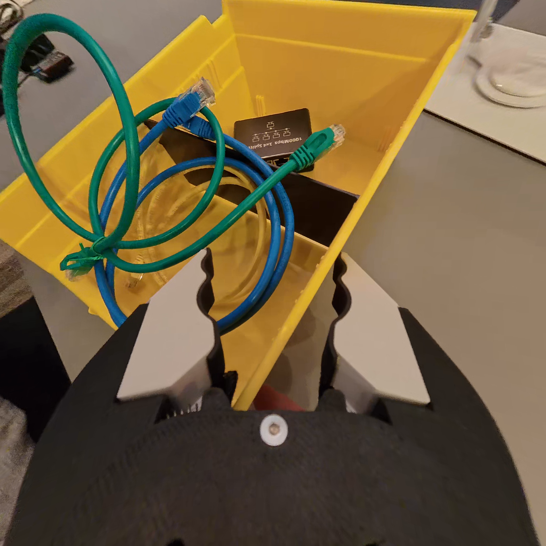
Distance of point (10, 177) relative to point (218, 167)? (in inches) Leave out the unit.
16.0
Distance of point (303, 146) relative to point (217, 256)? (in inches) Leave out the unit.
4.9
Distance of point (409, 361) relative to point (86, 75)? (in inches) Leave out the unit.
25.9
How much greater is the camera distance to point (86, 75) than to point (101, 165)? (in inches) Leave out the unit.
10.2
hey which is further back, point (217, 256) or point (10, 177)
point (10, 177)
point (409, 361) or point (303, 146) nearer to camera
point (409, 361)
